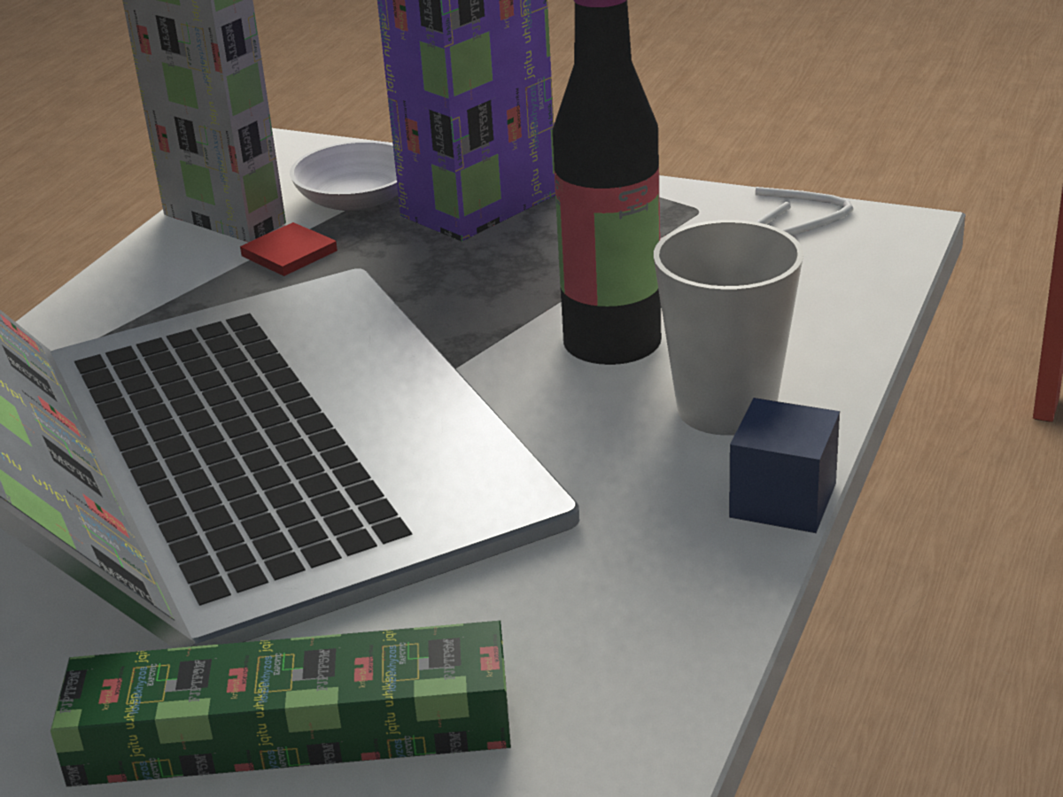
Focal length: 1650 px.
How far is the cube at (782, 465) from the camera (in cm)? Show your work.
Physical size: about 6.3 cm
Endpoints: (773, 525), (792, 404)
Size in the image = sqrt((792 - 773)^2 + (525 - 404)^2) = 122 px
Depth = focal length * physical size / size in the image = 1650 * 6.3 / 122 = 85.2 cm
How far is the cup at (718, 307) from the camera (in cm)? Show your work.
Physical size: about 11.8 cm
Endpoints: (698, 429), (734, 220)
Size in the image = sqrt((734 - 698)^2 + (429 - 220)^2) = 212 px
Depth = focal length * physical size / size in the image = 1650 * 11.8 / 212 = 91.8 cm
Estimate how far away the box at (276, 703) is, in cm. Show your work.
Physical size: about 19.1 cm
Endpoints: (52, 723), (505, 684)
Size in the image = sqrt((505 - 52)^2 + (723 - 684)^2) = 455 px
Depth = focal length * physical size / size in the image = 1650 * 19.1 / 455 = 69.3 cm
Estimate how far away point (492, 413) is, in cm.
91.9
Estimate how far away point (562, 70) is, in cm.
389.3
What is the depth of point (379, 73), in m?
3.939
